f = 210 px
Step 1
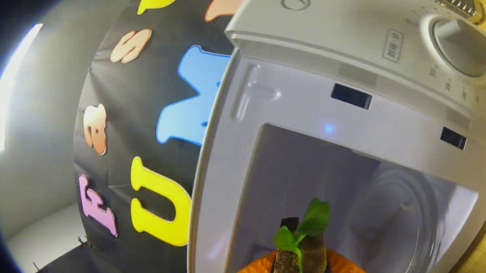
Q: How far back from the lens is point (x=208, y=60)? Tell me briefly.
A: I'd estimate 59.2 cm.
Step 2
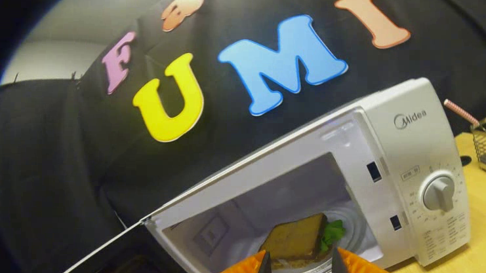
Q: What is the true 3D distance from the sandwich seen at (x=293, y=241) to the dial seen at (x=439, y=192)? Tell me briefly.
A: It's about 22.8 cm.
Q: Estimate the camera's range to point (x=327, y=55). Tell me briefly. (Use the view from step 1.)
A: 8.7 cm.
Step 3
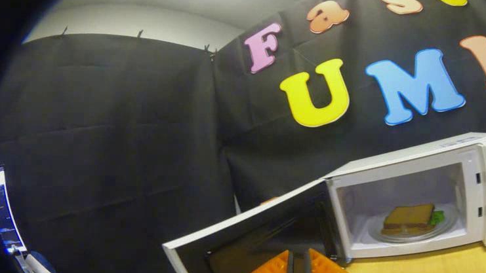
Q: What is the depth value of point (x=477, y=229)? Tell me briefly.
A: It's roughly 17.1 cm from the lens.
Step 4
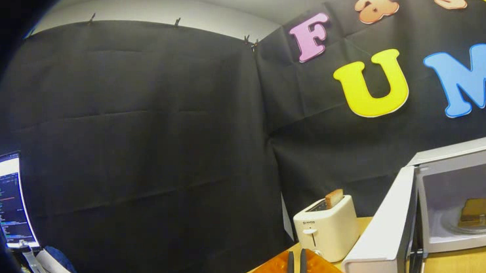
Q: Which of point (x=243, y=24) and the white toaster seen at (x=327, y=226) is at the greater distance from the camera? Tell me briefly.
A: Point (x=243, y=24), I'd say.
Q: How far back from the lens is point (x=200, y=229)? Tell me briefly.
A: About 81.6 cm.
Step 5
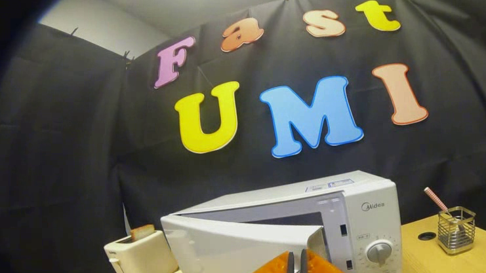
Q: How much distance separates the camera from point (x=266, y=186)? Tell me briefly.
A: About 75.3 cm from the camera.
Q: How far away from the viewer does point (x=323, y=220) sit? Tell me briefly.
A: It's roughly 27.7 cm from the lens.
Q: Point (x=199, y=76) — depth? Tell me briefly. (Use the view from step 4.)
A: About 103.9 cm.
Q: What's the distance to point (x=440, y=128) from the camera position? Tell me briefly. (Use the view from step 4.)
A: 52.8 cm from the camera.
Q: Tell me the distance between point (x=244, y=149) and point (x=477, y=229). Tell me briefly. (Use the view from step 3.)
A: It's about 106.2 cm.
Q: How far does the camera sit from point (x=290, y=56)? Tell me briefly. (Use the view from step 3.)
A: Approximately 99.4 cm.
